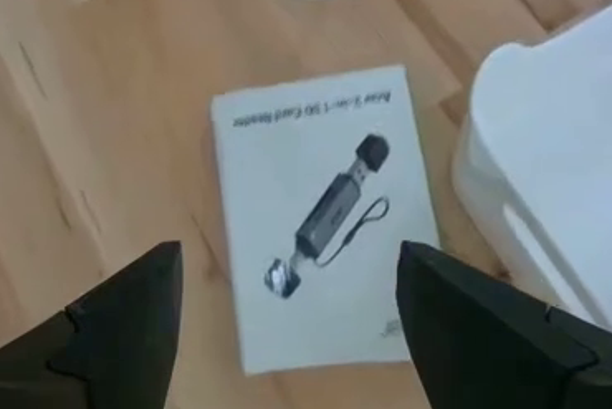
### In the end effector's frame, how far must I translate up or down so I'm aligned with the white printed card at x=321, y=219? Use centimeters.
3.6 centimeters down.

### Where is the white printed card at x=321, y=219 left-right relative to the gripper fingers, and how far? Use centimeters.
1.9 centimeters to the right.

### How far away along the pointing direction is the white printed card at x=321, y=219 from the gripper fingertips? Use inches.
Approximately 4.1 inches.

